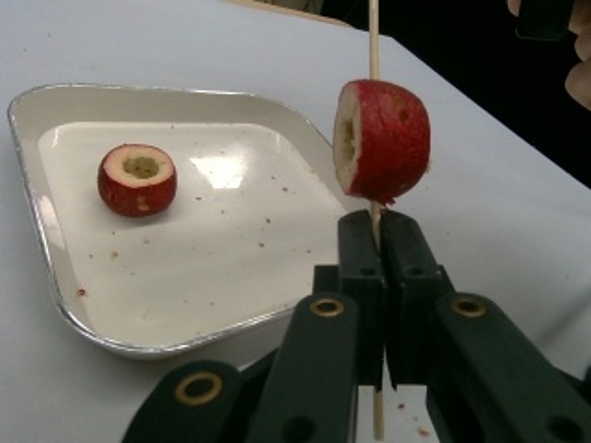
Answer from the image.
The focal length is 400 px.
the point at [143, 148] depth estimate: 175 mm
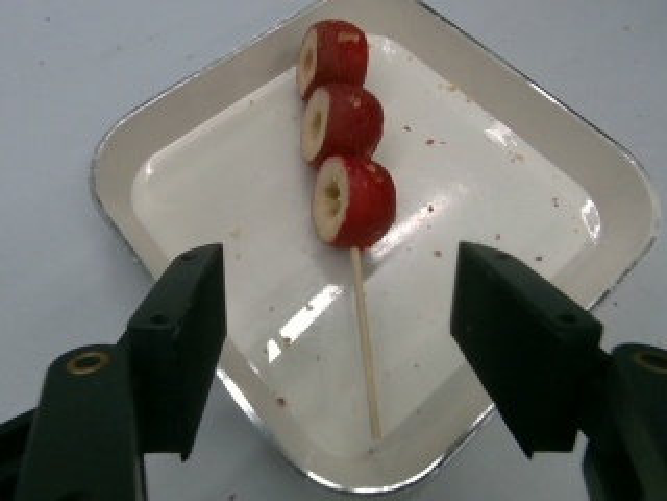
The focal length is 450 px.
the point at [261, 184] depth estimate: 166 mm
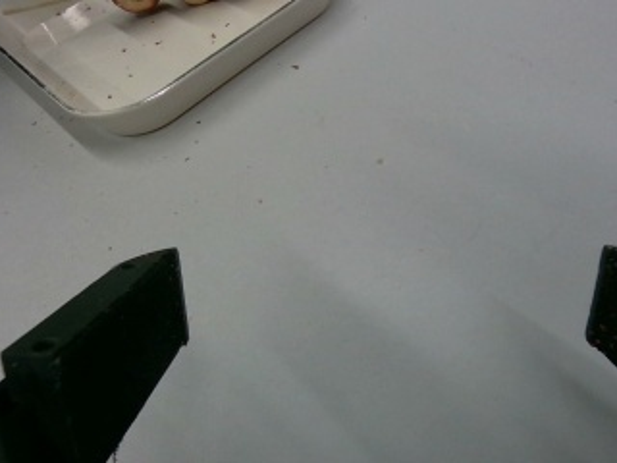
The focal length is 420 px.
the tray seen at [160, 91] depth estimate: 169 mm
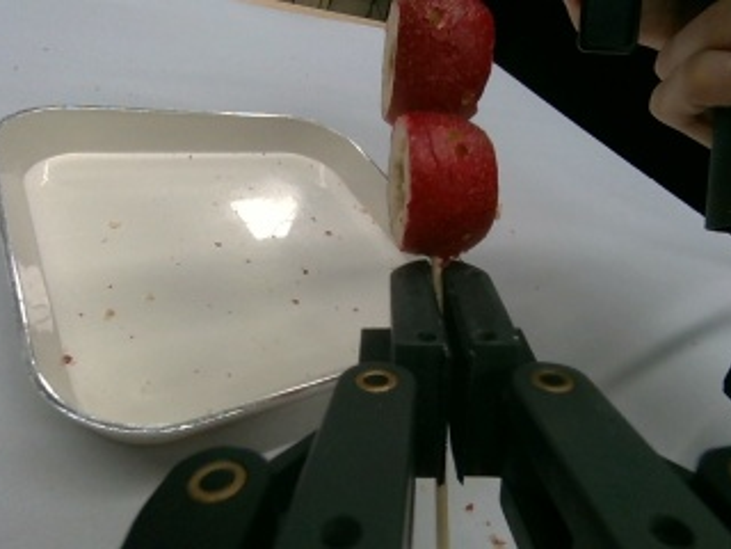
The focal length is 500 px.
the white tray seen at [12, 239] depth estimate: 146 mm
